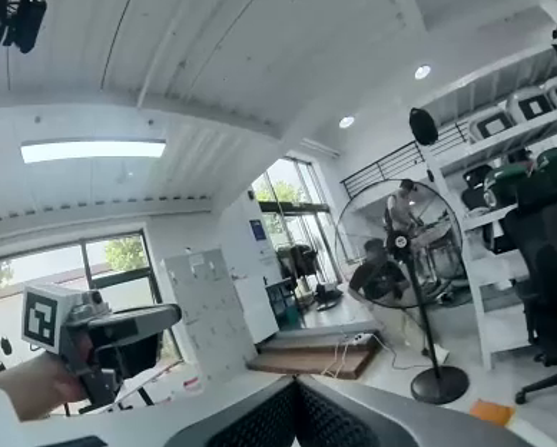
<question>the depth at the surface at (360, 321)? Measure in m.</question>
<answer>2.260 m</answer>
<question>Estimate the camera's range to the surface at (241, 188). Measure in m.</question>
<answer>3.499 m</answer>
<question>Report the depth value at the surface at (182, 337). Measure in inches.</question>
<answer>99.9 in</answer>
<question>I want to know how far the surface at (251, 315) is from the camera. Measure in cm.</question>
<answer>312.5 cm</answer>
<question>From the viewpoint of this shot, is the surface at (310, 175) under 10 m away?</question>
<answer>Yes</answer>
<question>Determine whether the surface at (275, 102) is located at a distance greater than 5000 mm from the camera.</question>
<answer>No</answer>
